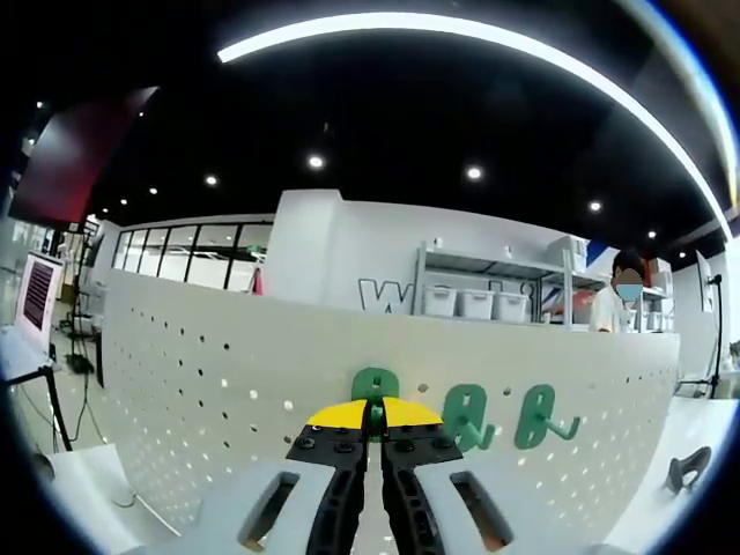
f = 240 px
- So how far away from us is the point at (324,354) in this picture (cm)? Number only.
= 13.3
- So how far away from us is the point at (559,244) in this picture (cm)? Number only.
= 217.0
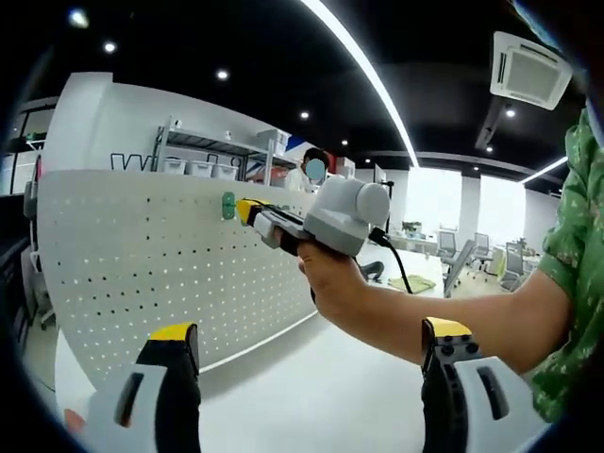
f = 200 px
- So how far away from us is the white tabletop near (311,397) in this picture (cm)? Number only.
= 27.7
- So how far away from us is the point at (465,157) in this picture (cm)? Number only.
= 352.0
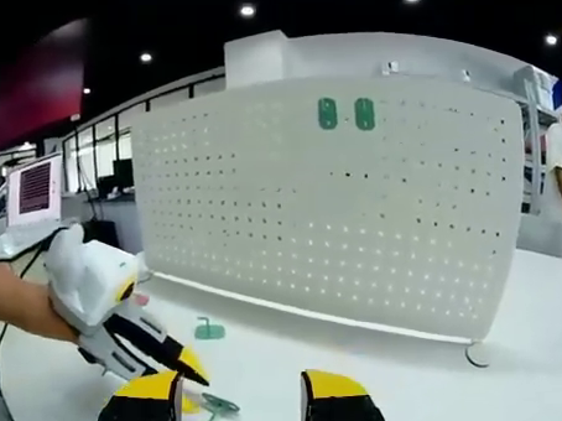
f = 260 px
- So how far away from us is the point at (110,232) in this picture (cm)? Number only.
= 217.2
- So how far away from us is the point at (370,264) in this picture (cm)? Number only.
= 35.8
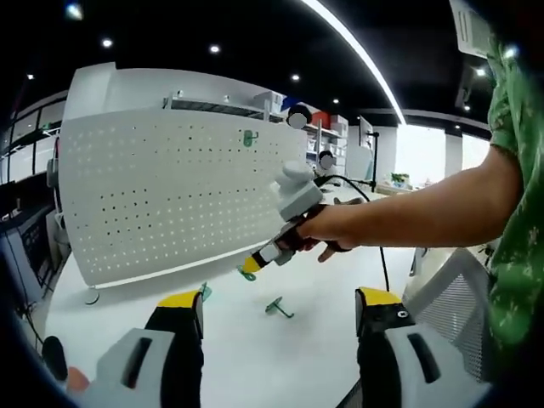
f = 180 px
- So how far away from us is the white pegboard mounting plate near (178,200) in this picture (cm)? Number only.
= 35.4
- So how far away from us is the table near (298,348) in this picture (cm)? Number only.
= 21.0
